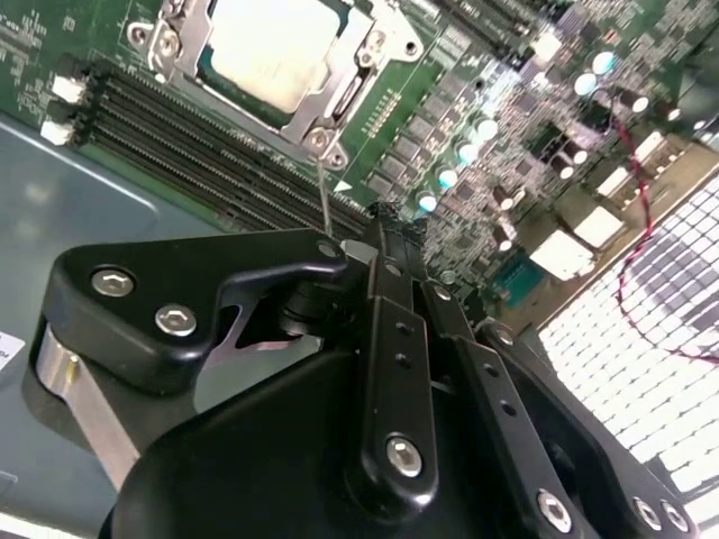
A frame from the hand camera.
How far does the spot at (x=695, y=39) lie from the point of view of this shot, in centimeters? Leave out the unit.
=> 17.4
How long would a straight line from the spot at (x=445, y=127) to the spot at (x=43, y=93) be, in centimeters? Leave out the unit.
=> 17.5
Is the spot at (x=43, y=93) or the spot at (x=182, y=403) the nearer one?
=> spot at (x=182, y=403)
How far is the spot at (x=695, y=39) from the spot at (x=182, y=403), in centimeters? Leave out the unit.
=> 22.1
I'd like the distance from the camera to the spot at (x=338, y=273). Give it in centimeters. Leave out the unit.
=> 10.9
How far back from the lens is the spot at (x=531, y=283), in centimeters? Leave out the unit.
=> 22.2
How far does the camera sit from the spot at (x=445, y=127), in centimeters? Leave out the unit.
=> 19.3
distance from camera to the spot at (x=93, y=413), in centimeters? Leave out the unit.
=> 7.0
